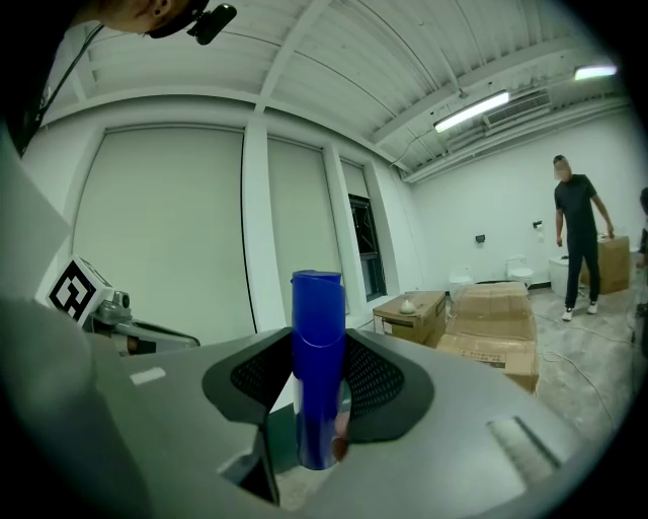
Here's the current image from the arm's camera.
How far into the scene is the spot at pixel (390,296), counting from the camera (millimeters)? 1957 mm
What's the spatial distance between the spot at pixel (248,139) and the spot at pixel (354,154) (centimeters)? 142.5 cm
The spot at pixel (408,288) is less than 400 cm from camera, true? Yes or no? Yes
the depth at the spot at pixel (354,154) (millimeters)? 1893 mm
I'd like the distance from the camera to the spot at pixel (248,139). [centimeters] 107.5 cm
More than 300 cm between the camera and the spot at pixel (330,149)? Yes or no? No
